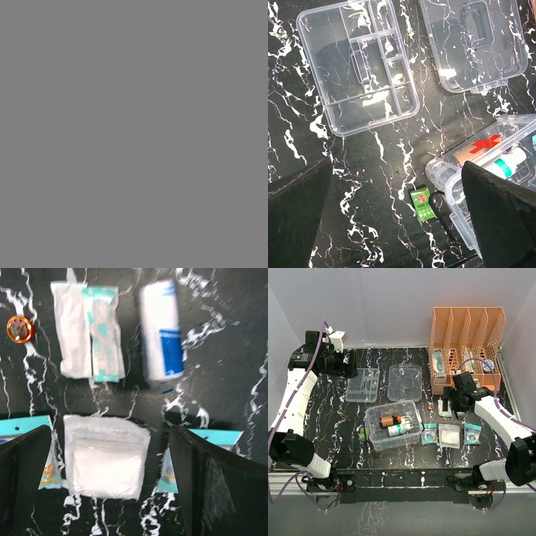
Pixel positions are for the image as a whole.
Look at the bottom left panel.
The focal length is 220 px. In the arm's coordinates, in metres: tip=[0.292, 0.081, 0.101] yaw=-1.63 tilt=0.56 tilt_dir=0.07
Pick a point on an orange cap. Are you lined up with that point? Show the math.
Orange cap: at (19, 328)
Where the gripper would land: (118, 392)
Offset right in the picture: about -0.094 m
Offset up in the picture: about 0.064 m
Picture right, in the arm's axes = (cos(yaw), sin(yaw)) = (cos(-1.63), sin(-1.63)) = (-0.059, -0.998)
Picture up, in the arm's axes = (-sin(yaw), cos(yaw)) = (0.998, -0.059)
Move = offset right * picture right + offset up * picture up = -0.094 * (-0.059, -0.998) + 0.064 * (0.998, -0.059) = (0.069, 0.090) m
Goal = tip + move = (0.292, 0.081) + (0.069, 0.090) = (0.361, 0.171) m
Length of the move = sqrt(0.069^2 + 0.090^2) = 0.113 m
Lined up (within 0.02 m)? 0.113 >= 0.02, so no
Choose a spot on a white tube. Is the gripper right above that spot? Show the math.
White tube: at (161, 335)
Where the gripper would land: (118, 392)
Offset right in the picture: about 0.038 m
Offset up in the picture: about 0.059 m
Picture right, in the arm's axes = (cos(yaw), sin(yaw)) = (cos(-1.63), sin(-1.63)) = (-0.059, -0.998)
Picture up, in the arm's axes = (-sin(yaw), cos(yaw)) = (0.998, -0.059)
Move = offset right * picture right + offset up * picture up = 0.038 * (-0.059, -0.998) + 0.059 * (0.998, -0.059) = (0.057, -0.041) m
Goal = tip + move = (0.292, 0.081) + (0.057, -0.041) = (0.349, 0.040) m
Length of the move = sqrt(0.057^2 + (-0.041)^2) = 0.070 m
Lined up (within 0.02 m)? 0.070 >= 0.02, so no
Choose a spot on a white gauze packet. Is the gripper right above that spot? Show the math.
White gauze packet: at (106, 463)
Where the gripper would land: (118, 392)
Offset right in the picture: about -0.012 m
Offset up in the picture: about -0.081 m
Picture right, in the arm's axes = (cos(yaw), sin(yaw)) = (cos(-1.63), sin(-1.63)) = (-0.059, -0.998)
Picture up, in the arm's axes = (-sin(yaw), cos(yaw)) = (0.998, -0.059)
Move = offset right * picture right + offset up * picture up = -0.012 * (-0.059, -0.998) + (-0.081) * (0.998, -0.059) = (-0.080, 0.017) m
Goal = tip + move = (0.292, 0.081) + (-0.080, 0.017) = (0.212, 0.098) m
Length of the move = sqrt((-0.080)^2 + 0.017^2) = 0.082 m
Lined up (within 0.02 m)? 0.082 >= 0.02, so no
